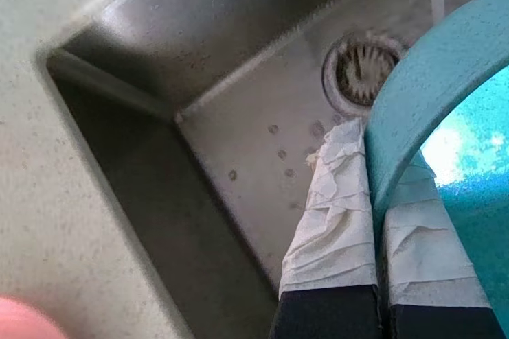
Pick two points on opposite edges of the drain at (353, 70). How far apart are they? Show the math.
Physical span ≈ 10.4 cm
Endpoints: (331, 106), (377, 34)
Apparent span = sqrt((377 - 331)^2 + (106 - 34)^2) = 85 px
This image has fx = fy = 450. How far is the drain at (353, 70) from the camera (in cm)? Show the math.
Depth = focal length * physical span / apparent span = 450 * 10.4 / 85 = 55.1 cm
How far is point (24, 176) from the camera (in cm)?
35.4
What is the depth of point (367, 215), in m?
0.09
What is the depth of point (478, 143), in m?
0.16
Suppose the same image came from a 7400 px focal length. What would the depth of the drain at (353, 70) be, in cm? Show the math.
Depth = focal length * physical span / apparent span = 7400 * 10.4 / 85 = 905.4 cm
